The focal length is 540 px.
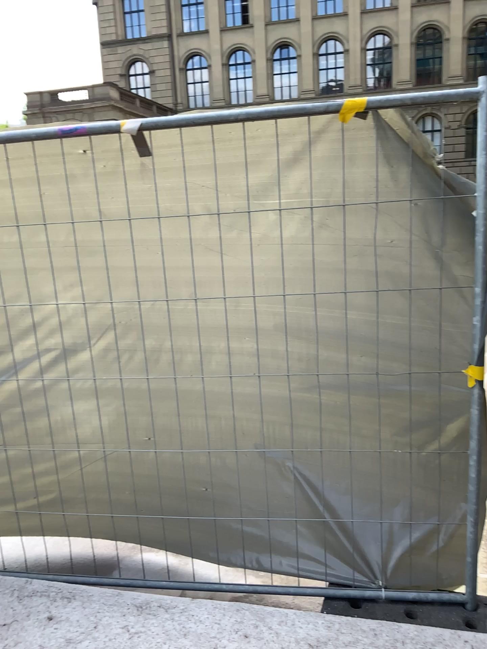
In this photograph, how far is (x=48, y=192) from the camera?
210 centimetres

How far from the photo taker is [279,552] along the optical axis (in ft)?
7.69

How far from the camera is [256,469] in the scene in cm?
245

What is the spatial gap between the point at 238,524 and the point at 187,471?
13.9 inches

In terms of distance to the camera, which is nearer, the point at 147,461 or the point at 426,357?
the point at 426,357

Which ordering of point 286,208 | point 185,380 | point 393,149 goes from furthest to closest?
point 185,380 → point 286,208 → point 393,149

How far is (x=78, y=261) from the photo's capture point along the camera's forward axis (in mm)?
2271

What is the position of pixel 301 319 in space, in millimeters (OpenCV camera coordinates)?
(227, -12, 2143)

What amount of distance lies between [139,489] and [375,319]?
4.67 feet

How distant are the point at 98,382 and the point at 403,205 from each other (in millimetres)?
1549

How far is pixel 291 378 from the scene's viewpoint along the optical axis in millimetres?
2264

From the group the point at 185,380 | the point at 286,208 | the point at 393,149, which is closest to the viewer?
the point at 393,149

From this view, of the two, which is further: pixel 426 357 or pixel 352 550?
pixel 352 550

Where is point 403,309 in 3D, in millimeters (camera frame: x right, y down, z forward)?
(572, -48, 1948)

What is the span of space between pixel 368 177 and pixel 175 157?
0.68 meters

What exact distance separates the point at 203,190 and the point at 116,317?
2.35ft

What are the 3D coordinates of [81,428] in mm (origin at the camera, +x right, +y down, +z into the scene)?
(-784, 509, 2596)

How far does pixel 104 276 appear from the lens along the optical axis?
7.48ft

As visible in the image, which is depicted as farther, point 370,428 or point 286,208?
point 370,428

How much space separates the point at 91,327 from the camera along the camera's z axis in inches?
94.8

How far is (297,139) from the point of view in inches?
71.3

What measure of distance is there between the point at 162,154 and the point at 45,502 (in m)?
1.82

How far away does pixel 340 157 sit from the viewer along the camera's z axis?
1818mm
